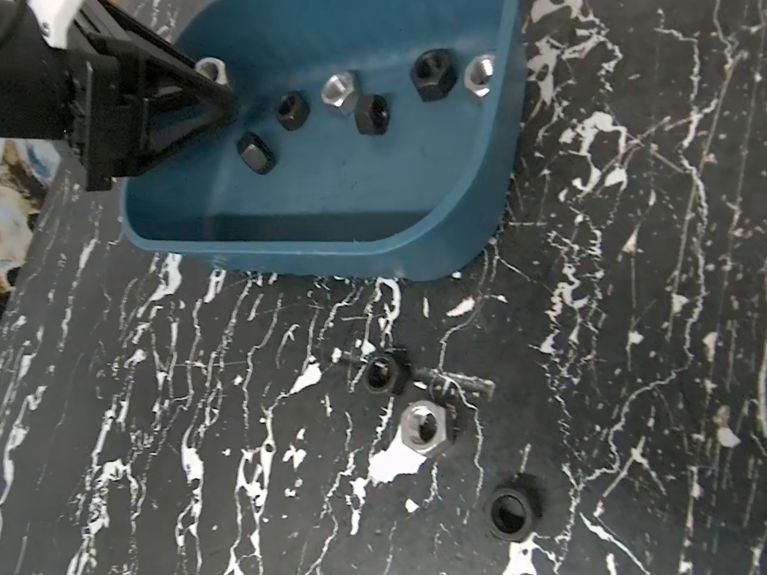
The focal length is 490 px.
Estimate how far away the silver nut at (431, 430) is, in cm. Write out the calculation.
Physical size ≈ 2.8 cm
Edge pixels: (401, 415), (452, 441)
Size in pixels = √((452 − 401)² + (441 − 415)²) = 57 px
Depth = focal length × physical size ÷ size in pixels = 490 × 2.8 ÷ 57 = 24.1 cm
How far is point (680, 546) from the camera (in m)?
0.187
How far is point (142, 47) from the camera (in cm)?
27.8
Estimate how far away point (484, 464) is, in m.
0.230
